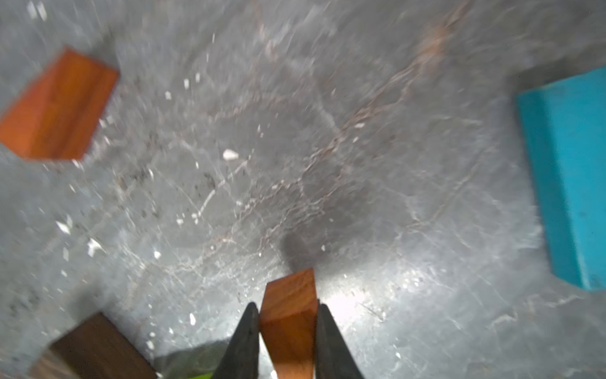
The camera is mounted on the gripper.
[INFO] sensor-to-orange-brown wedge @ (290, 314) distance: 8.2 centimetres.
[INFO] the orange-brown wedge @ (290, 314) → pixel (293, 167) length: 7.0 centimetres.
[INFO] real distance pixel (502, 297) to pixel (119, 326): 23.4 centimetres.
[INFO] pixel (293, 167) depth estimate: 12.5 centimetres.
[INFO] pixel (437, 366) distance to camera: 13.2 centimetres.
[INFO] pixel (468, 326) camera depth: 12.8 centimetres.
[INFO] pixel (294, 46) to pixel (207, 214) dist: 10.2 centimetres.
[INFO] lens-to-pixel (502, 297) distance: 12.6 centimetres.
